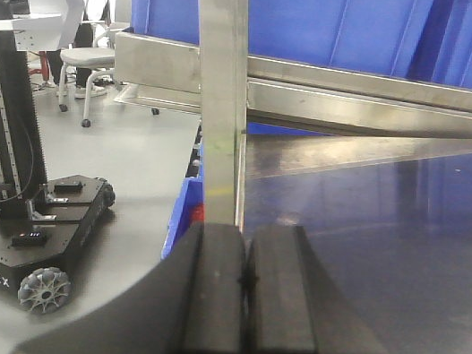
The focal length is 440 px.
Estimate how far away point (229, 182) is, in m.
0.652
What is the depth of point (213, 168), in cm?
65.2
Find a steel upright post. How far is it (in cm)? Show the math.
Position in the image: (221, 89)
Endpoints: (201, 90), (246, 90)
Span in pixels = 246 - 201 = 45 px
True span ≈ 6.3 cm
Depth = focal length × true span / span in pixels = 440 × 6.3 / 45 = 61.6 cm
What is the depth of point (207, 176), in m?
0.646
